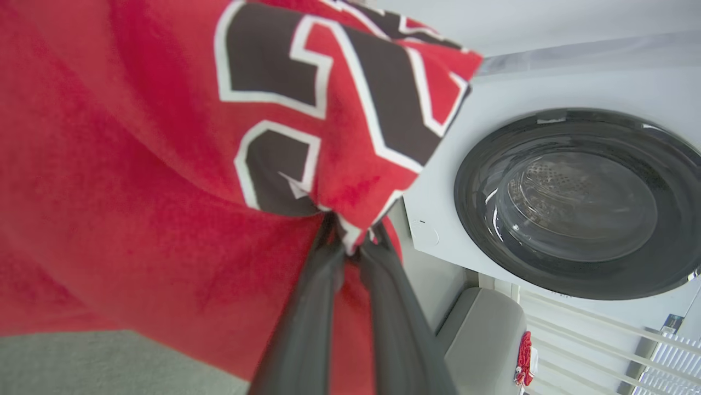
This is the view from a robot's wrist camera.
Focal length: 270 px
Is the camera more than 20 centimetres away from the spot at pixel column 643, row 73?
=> yes
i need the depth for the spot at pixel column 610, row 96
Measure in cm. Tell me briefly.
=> Roughly 35.4 centimetres from the viewpoint.
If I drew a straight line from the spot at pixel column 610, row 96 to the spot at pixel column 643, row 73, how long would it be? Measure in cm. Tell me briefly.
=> roughly 4.3 centimetres
